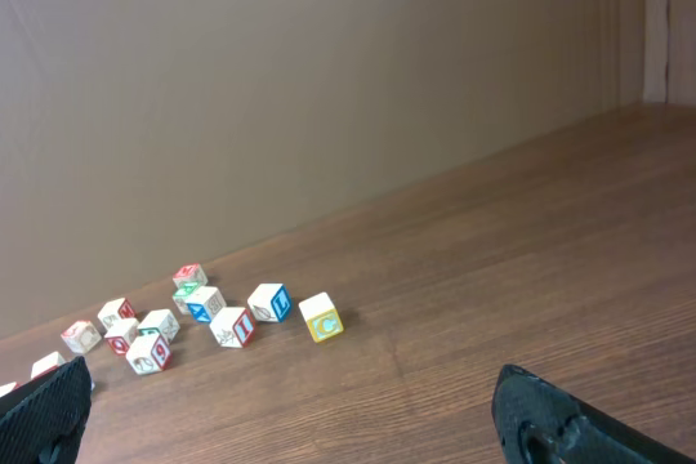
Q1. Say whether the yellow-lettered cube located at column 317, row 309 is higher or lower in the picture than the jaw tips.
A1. Higher.

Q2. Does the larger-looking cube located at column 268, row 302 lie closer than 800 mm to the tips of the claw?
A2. Yes.

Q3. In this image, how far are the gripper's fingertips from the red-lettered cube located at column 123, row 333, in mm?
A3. 447 mm.

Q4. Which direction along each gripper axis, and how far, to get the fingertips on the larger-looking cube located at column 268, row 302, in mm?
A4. Left 27 mm, down 176 mm and forward 292 mm.

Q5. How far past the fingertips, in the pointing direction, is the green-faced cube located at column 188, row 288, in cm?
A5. 37.4 cm.

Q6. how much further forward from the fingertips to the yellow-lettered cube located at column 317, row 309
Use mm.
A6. 250 mm.

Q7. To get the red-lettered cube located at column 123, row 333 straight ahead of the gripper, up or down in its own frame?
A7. Down.

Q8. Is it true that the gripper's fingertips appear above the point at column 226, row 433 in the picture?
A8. Yes.

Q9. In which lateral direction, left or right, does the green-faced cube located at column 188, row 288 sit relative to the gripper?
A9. Left.

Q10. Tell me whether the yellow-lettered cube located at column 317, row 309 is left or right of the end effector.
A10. Right.

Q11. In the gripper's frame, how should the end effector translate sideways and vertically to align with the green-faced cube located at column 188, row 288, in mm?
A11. Left 132 mm and down 211 mm.

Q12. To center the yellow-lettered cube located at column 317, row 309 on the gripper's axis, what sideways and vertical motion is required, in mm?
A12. Right 21 mm and down 156 mm.

